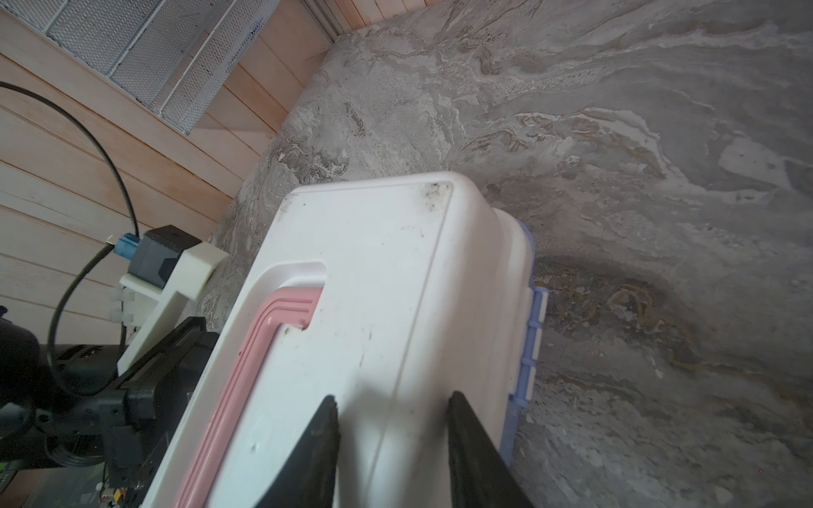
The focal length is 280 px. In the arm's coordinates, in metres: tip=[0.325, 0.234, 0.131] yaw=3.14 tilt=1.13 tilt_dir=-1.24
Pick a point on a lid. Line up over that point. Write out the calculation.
Lid: pixel (374, 246)
Where the gripper would land: (383, 410)
Gap right in the picture ≈ 0.003 m
Gap up in the picture ≈ 0.054 m
Picture right, in the arm's axes = (cos(yaw), sin(yaw)) = (cos(3.14), sin(3.14)) = (-1.000, 0.002)
Picture up, in the arm's axes = (-sin(yaw), cos(yaw)) = (-0.002, -1.000)
Move = gap right × picture right + gap up × picture up = 0.003 × (-1.000, 0.002) + 0.054 × (-0.002, -1.000) = (-0.003, -0.054) m
New position = tip + move = (0.325, 0.234) + (-0.003, -0.054) = (0.322, 0.180) m
Length of the move = √((-0.003)² + (-0.054)²) = 0.054 m
Lined up before moving (within 0.02 m)? 0.054 ≥ 0.02, so no
